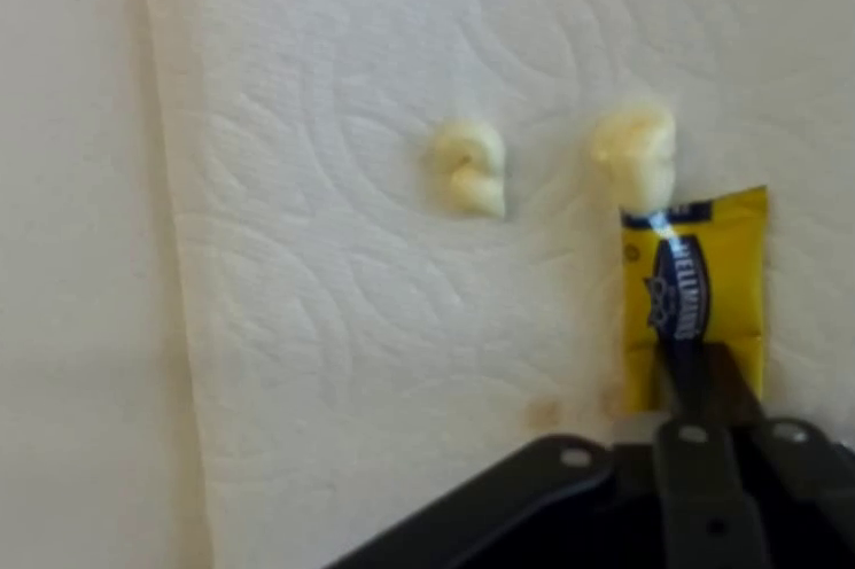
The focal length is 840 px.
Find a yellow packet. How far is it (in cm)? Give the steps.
Pixel: (696, 243)
Opposite edges: (623, 300), (760, 299)
Apparent size = √((760 - 623)² + (300 - 299)²) = 137 px
True size ≈ 2.7 cm
Distance from the camera = focal length × true size / apparent size = 840 × 2.7 / 137 = 16.6 cm
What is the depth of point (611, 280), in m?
0.168
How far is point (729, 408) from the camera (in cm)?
13.7
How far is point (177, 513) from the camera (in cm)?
19.2
